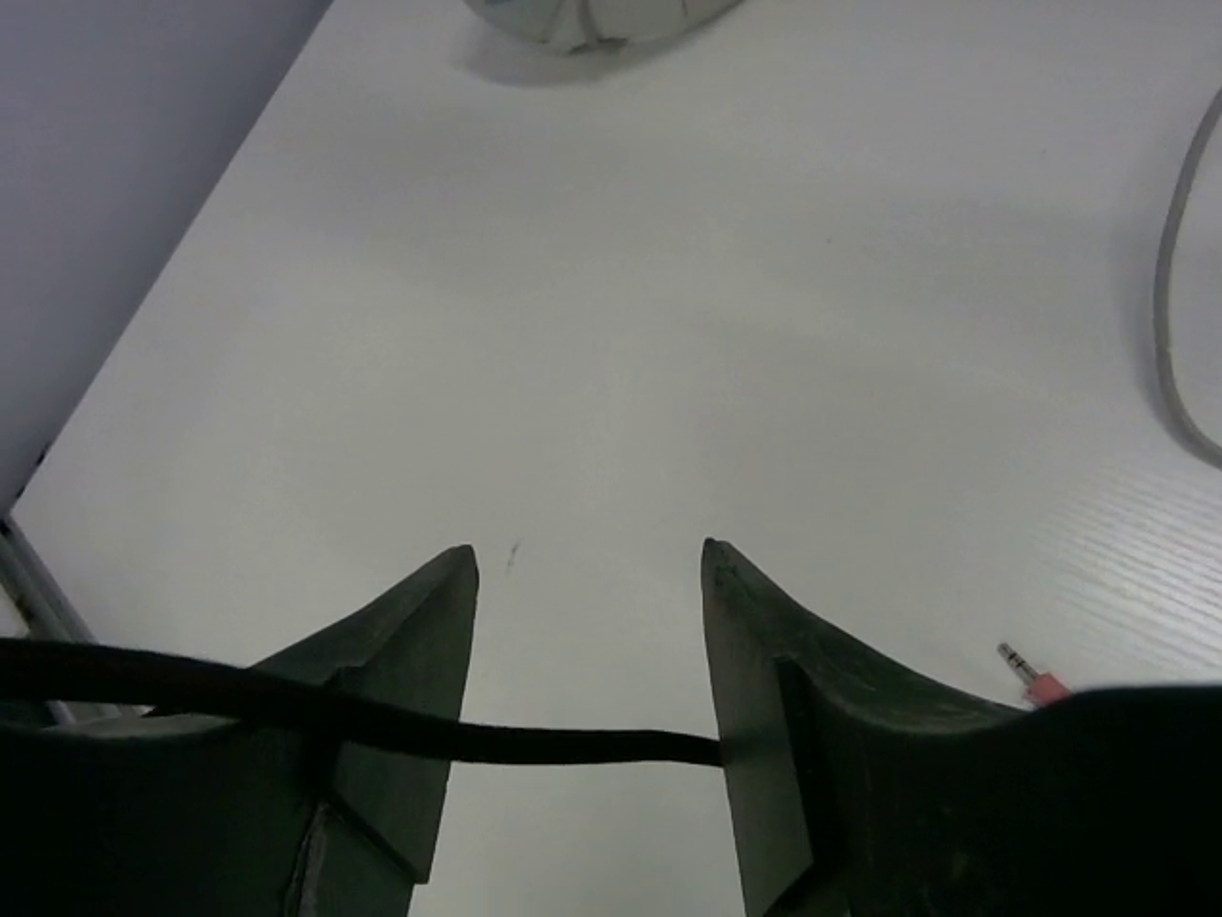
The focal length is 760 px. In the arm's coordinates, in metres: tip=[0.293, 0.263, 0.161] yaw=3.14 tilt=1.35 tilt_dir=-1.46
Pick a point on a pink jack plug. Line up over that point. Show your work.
Pink jack plug: pixel (1037, 679)
Going straight down, the gripper lands at: (787, 674)
Error right in the picture: about 0.076 m
Error up in the picture: about -0.009 m
Picture right, in the arm's axes = (cos(yaw), sin(yaw)) = (cos(3.14), sin(3.14)) = (-1.000, 0.002)
Picture up, in the arm's axes = (-sin(yaw), cos(yaw)) = (-0.002, -1.000)
Move = error right * picture right + error up * picture up = 0.076 * (-1.000, 0.002) + (-0.009) * (-0.002, -1.000) = (-0.076, 0.009) m
Target = tip + move = (0.293, 0.263) + (-0.076, 0.009) = (0.217, 0.272) m
Distance to move = sqrt((-0.076)^2 + 0.009^2) = 0.077 m
Lined up before the move (within 0.02 m)? 0.077 >= 0.02, so no
